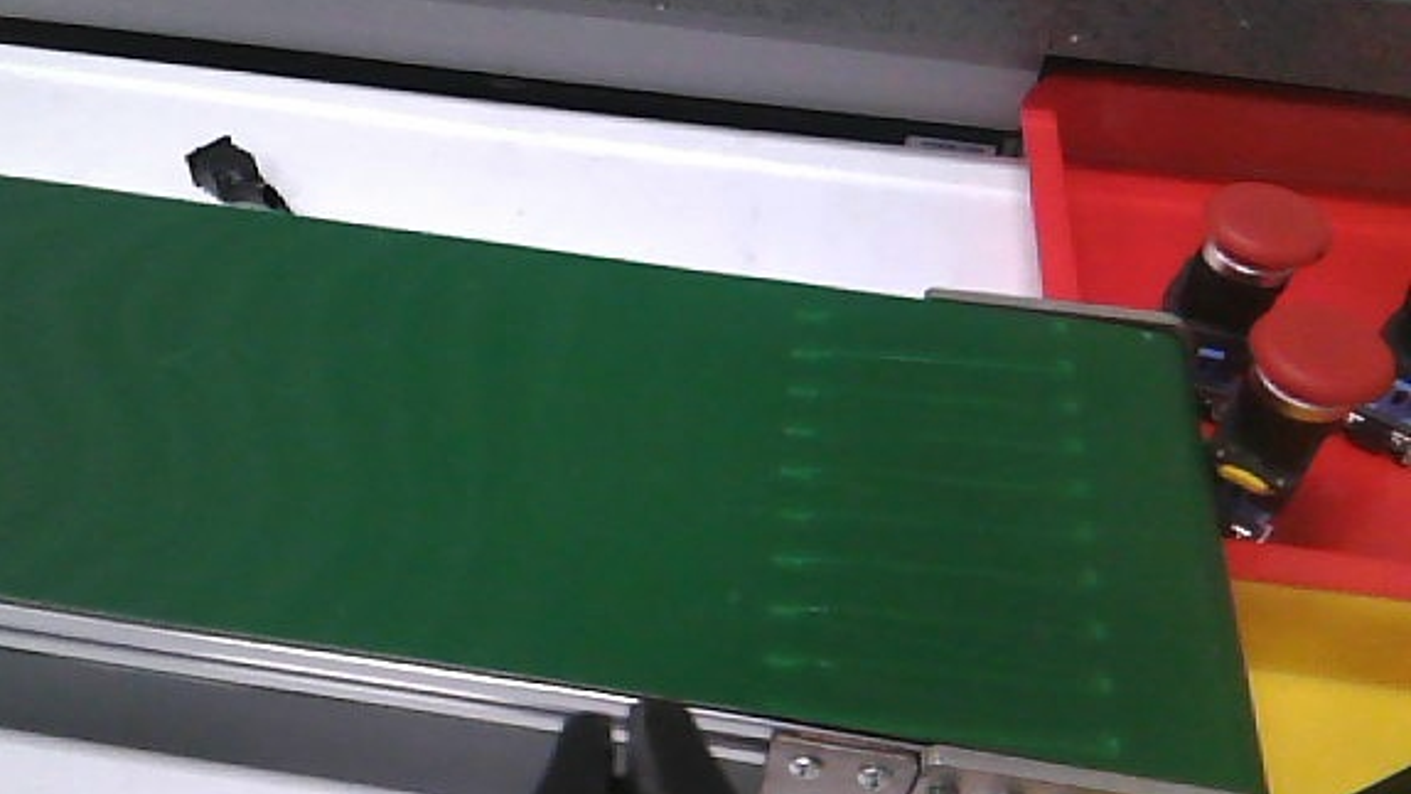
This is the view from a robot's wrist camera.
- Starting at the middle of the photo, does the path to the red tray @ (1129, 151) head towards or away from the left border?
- away from
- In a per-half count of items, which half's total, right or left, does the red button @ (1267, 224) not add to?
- left
